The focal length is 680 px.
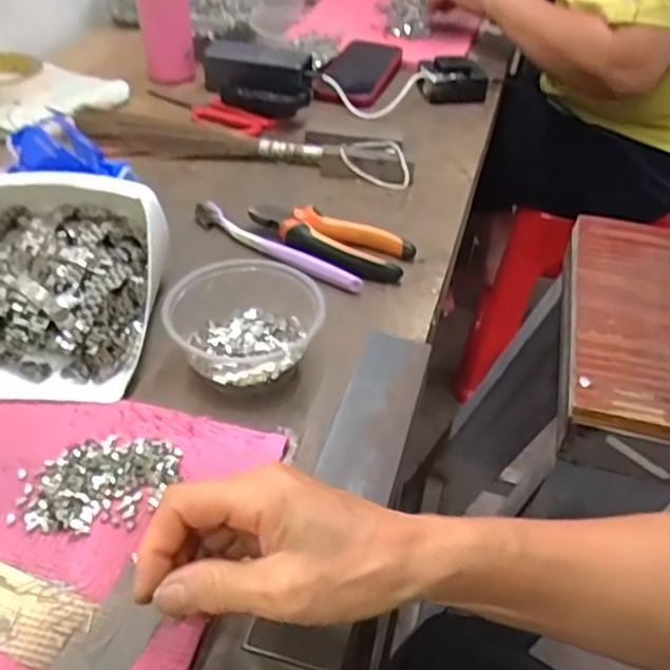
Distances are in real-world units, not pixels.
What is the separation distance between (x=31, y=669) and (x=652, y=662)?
0.30 meters

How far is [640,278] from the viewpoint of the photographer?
0.65 metres

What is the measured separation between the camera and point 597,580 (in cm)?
31.6

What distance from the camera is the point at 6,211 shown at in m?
0.53

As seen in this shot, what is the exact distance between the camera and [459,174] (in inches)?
28.58

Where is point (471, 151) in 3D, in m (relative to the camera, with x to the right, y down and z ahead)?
(0.155, -0.209, 0.770)

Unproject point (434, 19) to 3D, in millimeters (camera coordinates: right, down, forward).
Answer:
(153, -485, 1038)

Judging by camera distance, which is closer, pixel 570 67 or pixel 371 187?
pixel 371 187

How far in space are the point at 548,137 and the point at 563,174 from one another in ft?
0.24

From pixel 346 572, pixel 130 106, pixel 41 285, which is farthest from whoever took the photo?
pixel 130 106

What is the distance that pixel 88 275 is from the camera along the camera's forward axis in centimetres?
47.8

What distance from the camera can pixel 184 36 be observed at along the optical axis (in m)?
0.83

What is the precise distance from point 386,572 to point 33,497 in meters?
0.22

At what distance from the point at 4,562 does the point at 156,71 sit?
2.215 ft

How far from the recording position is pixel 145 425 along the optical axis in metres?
0.43

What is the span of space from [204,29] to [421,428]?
89.4 cm

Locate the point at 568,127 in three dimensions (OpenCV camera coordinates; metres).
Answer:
(0.362, -0.323, 1.047)

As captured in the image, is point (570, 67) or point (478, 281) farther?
point (478, 281)

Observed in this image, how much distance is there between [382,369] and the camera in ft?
1.60

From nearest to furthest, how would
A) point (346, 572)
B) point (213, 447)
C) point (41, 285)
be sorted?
point (346, 572) → point (213, 447) → point (41, 285)

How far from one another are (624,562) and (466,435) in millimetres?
640

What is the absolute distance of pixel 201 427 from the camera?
0.43 metres

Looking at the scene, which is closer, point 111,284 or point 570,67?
point 111,284
